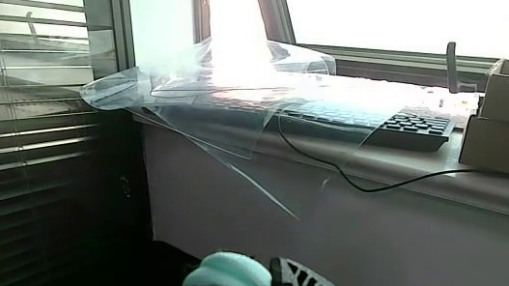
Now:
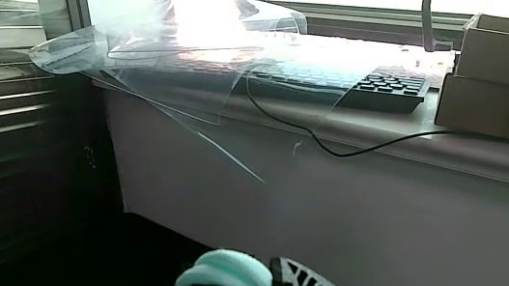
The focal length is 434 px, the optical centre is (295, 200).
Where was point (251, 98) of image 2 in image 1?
[282, 135]
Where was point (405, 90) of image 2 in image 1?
[430, 130]
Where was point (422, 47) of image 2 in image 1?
[447, 89]
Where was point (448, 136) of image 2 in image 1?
[472, 175]
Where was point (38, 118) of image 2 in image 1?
[79, 149]
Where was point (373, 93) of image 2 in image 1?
[399, 132]
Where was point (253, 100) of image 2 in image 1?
[284, 137]
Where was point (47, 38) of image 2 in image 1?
[95, 77]
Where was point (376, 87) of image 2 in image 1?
[402, 126]
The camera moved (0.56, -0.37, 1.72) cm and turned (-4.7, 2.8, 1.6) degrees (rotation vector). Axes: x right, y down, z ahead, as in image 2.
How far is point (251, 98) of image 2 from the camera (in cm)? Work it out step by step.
Match in image 1: (282, 135)
Lens distortion: small
Without the rotation = (282, 135) rotated by (4.7, -2.8, -1.6) degrees = (258, 99)
Disparity in x = 258 - 251 = 7 px, too small to triangulate
Estimated depth ≈ 47.9 cm
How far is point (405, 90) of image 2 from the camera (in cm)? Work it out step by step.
Match in image 1: (430, 130)
Lens distortion: small
Without the rotation = (430, 130) rotated by (4.7, -2.8, -1.6) degrees = (407, 91)
Disparity in x = 407 - 405 = 2 px, too small to triangulate
Estimated depth ≈ 46.5 cm
